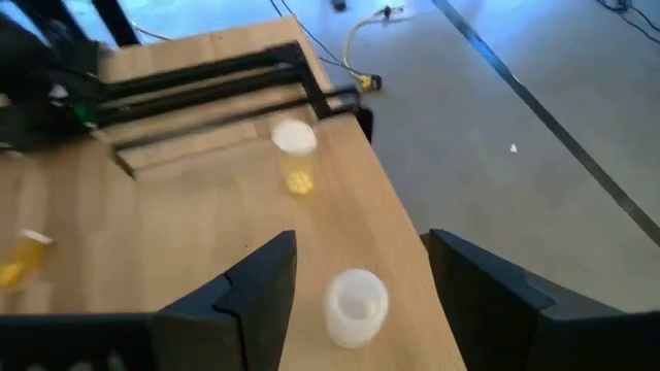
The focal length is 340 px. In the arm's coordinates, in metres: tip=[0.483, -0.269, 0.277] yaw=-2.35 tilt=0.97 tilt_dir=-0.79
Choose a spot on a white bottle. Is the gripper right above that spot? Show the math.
White bottle: at (355, 303)
Spot straight below the gripper: (354, 304)
Gap right in the picture ≈ 0.001 m
Gap up in the picture ≈ 0.001 m
Picture right, in the arm's axes = (cos(yaw), sin(yaw)) = (cos(-2.35), sin(-2.35)) = (-0.703, -0.711)
Picture up, in the arm's axes = (-sin(yaw), cos(yaw)) = (0.711, -0.703)
Move = gap right · picture right + gap up · picture up = 0.001 · (-0.703, -0.711) + 0.001 · (0.711, -0.703) = (0.000, -0.001) m
Goal = tip + move = (0.483, -0.269) + (0.000, -0.001) = (0.483, -0.270) m
Length of the move = √(0.000² + (-0.001)²) = 0.001 m
Lined up (within 0.02 m)? 0.001 < 0.02, so yes
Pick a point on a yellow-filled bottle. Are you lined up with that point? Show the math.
Yellow-filled bottle: at (296, 155)
Spot straight below the gripper: (354, 304)
Gap right in the picture ≈ -0.035 m
Gap up in the picture ≈ 0.095 m
Picture right, in the arm's axes = (cos(yaw), sin(yaw)) = (cos(-2.35), sin(-2.35)) = (-0.703, -0.711)
Picture up, in the arm's axes = (-sin(yaw), cos(yaw)) = (0.711, -0.703)
Move = gap right · picture right + gap up · picture up = -0.035 · (-0.703, -0.711) + 0.095 · (0.711, -0.703) = (0.092, -0.042) m
Goal = tip + move = (0.483, -0.269) + (0.092, -0.042) = (0.575, -0.311) m
Length of the move = √(0.092² + (-0.042)²) = 0.101 m
Lined up (within 0.02 m)? 0.101 ≥ 0.02, so no
